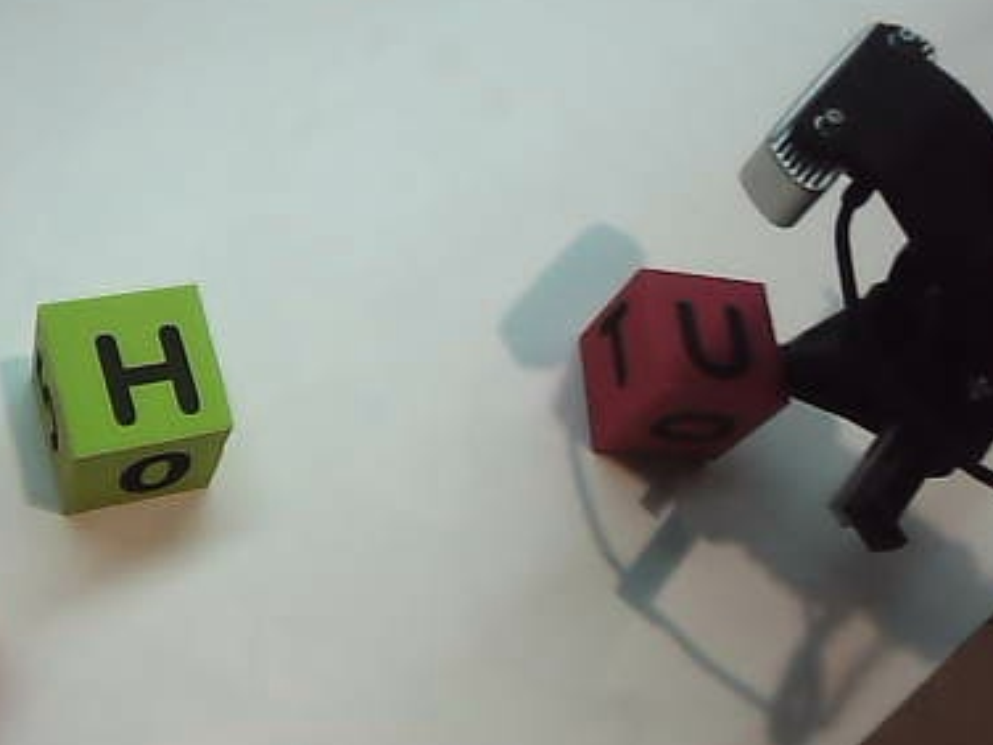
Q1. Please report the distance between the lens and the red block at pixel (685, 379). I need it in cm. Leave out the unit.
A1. 41.1

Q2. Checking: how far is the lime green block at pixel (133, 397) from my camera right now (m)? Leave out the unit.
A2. 0.359

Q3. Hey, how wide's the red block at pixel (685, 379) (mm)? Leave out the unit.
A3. 71

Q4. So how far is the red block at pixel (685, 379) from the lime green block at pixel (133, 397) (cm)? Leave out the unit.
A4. 18.8

